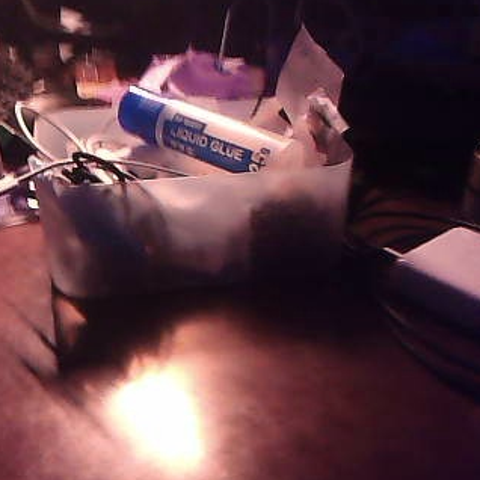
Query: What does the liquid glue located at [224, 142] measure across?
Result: 36 millimeters
